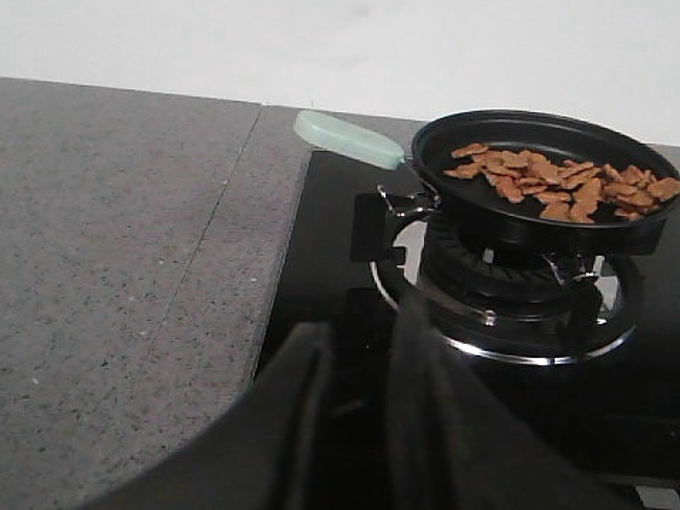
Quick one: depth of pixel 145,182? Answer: I'd estimate 21.7 inches.
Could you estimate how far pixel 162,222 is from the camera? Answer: It's 20.0 inches away.
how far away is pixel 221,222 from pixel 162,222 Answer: I'd say 1.6 inches.
